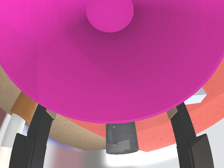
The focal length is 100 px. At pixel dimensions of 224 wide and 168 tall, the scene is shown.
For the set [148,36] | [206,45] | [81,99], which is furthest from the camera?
[148,36]

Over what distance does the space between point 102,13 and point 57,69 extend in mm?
88

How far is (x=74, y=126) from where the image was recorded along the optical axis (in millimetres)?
2386

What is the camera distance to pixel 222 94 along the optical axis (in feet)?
0.751

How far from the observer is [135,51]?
2.89 inches

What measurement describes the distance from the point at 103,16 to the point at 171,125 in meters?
0.421

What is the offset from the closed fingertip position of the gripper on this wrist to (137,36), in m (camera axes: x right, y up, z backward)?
(0.023, 0.052, 0.011)

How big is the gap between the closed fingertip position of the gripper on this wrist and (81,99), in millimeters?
47

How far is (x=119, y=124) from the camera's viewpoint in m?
0.250

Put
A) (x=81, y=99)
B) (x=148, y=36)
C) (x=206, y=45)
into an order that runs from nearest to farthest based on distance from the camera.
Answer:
(x=206, y=45)
(x=81, y=99)
(x=148, y=36)

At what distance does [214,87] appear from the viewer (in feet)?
0.638

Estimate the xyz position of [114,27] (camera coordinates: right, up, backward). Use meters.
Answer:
(0.004, 0.067, -0.108)

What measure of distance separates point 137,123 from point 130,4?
29.8 centimetres

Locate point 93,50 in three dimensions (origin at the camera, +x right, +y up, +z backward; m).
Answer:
(-0.015, 0.027, -0.078)

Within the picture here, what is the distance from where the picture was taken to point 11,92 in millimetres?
1481

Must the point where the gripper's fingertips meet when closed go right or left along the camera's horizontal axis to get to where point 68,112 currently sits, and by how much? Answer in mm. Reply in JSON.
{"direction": "left", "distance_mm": 19}

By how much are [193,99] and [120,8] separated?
0.213 meters

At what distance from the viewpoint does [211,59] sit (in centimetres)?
2.6

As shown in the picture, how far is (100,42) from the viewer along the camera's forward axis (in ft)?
0.298

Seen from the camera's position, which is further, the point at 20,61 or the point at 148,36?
the point at 148,36

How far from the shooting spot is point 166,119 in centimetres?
29.1

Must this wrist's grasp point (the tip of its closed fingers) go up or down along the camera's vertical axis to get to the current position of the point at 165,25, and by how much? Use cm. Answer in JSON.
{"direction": "up", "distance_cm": 4.7}

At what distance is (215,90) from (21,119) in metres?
0.660

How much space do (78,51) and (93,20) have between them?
0.061 metres

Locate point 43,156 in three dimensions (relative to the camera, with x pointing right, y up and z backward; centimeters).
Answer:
(-5.5, -5.8, -5.4)

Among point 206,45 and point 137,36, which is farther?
point 137,36
